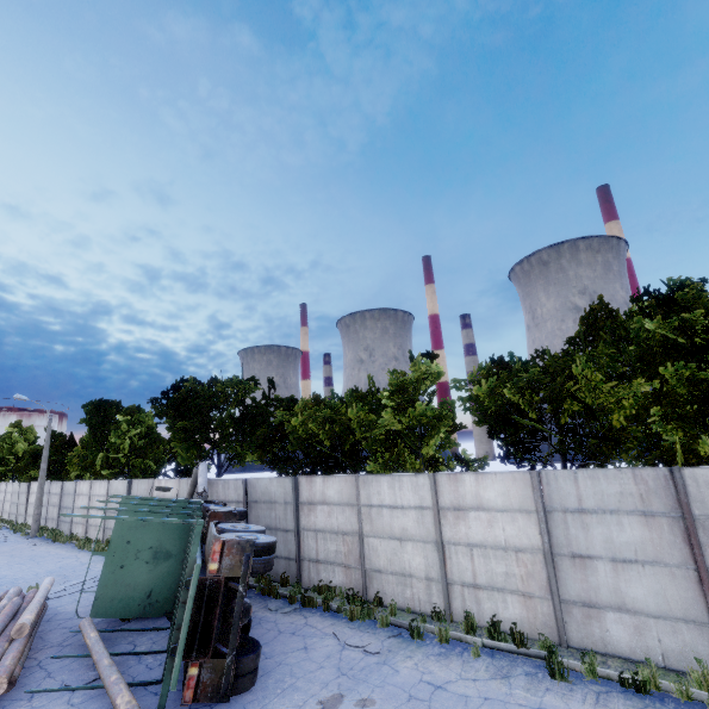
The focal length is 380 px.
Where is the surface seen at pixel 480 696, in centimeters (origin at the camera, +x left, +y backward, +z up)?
(-233, -710, -632)

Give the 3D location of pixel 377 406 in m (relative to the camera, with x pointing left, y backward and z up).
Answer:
(-0.96, -16.12, -2.25)

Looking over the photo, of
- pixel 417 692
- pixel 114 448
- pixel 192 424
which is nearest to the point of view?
pixel 417 692

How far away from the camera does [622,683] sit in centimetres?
708

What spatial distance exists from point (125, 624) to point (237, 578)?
19.6ft

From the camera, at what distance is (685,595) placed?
754 centimetres

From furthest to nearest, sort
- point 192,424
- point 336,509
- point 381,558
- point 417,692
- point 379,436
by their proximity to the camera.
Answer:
point 192,424
point 379,436
point 336,509
point 381,558
point 417,692

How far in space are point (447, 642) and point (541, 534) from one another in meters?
3.37

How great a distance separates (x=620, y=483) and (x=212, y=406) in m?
18.9

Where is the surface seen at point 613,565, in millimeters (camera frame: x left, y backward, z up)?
(-5616, -8328, -4598)

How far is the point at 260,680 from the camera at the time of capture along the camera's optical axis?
8.07m

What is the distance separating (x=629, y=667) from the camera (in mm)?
7648

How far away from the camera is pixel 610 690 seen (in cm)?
702

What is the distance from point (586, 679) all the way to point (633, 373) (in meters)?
8.39

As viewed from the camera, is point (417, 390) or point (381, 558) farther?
point (417, 390)

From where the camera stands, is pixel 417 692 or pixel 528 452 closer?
pixel 417 692

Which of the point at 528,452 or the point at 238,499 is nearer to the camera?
the point at 528,452

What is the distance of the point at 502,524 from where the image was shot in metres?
9.72

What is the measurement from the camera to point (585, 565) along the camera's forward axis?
8627 mm

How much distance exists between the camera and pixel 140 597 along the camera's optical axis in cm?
1149

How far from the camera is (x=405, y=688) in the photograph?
749 cm

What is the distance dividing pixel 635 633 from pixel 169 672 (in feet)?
30.3

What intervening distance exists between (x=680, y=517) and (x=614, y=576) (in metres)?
1.85
